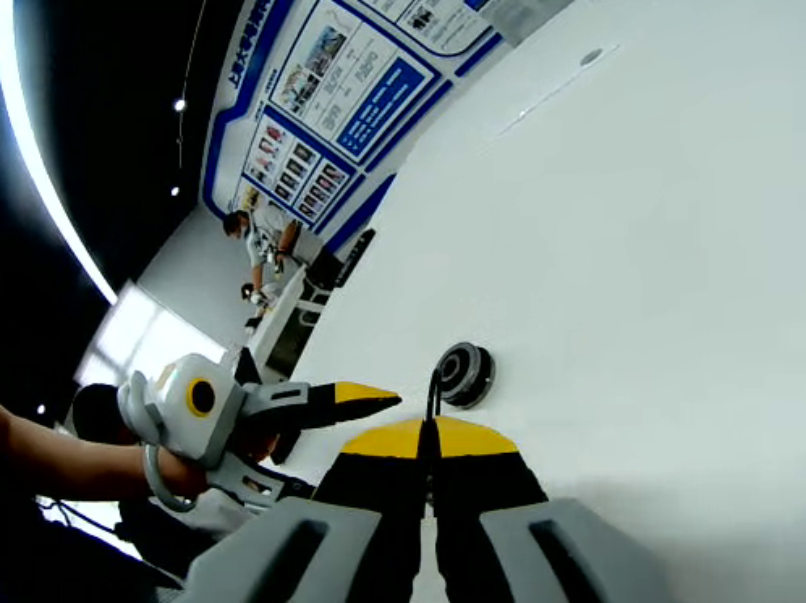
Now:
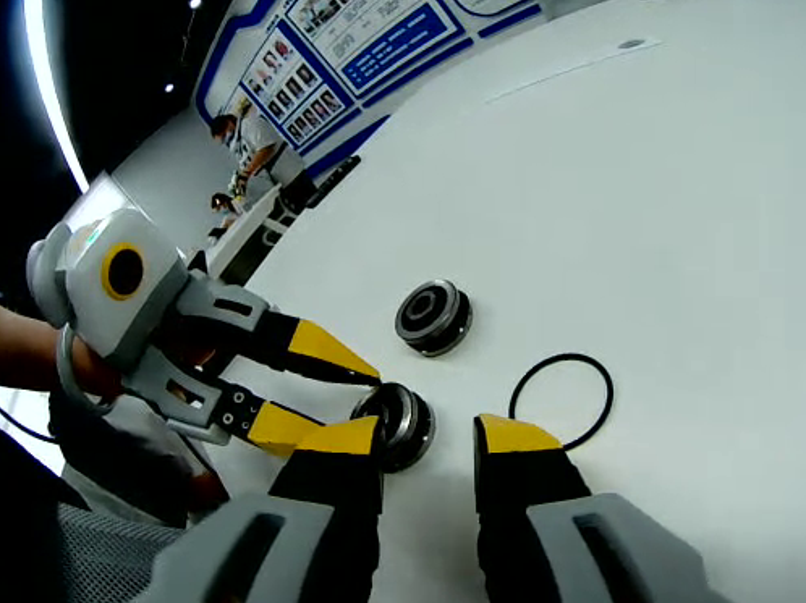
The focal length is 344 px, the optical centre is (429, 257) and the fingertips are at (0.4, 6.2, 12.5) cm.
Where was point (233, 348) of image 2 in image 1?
[293, 428]
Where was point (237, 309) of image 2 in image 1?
[289, 395]
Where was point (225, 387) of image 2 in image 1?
[287, 479]
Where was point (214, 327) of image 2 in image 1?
[275, 413]
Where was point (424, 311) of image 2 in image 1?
[453, 372]
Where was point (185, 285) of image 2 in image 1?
[245, 397]
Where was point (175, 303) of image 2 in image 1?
[242, 409]
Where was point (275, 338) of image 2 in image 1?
[324, 400]
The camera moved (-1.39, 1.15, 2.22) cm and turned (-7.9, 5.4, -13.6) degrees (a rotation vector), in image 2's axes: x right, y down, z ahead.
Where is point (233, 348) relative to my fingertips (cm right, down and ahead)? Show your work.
Match in image 1: (293, 428)
Lens distortion: too large to triangulate
Estimated depth ≈ 17.0 cm
Right of the camera ≈ -11.2 cm
Down from the camera ≈ 5.2 cm
Offset = (right, down, depth) - fingertips = (-11.2, 5.2, 17.0) - (0.4, 6.2, 12.5) = (-11.6, -1.0, 4.5) cm
If I closed now, would that point be between the fingertips? no
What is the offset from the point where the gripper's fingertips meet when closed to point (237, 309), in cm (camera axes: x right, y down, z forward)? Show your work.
Match in image 1: (289, 395)
Lens distortion: too large to triangulate
Estimated depth ≈ 16.6 cm
Right of the camera ≈ -10.5 cm
Down from the camera ≈ 2.8 cm
Offset = (right, down, depth) - fingertips = (-10.5, 2.8, 16.6) - (0.4, 6.2, 12.5) = (-10.9, -3.4, 4.1) cm
If I closed now, would that point be between the fingertips? no
